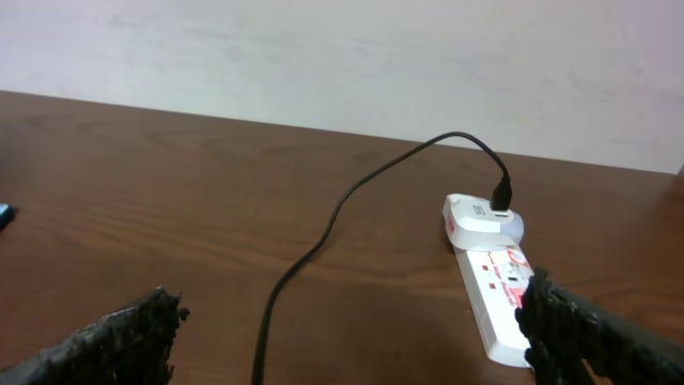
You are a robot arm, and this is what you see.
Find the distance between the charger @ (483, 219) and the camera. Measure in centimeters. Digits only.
32.8
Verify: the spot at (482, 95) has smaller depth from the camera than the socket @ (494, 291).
no
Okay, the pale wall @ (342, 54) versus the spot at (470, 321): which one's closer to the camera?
spot at (470, 321)
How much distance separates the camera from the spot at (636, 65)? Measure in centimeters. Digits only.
52.0
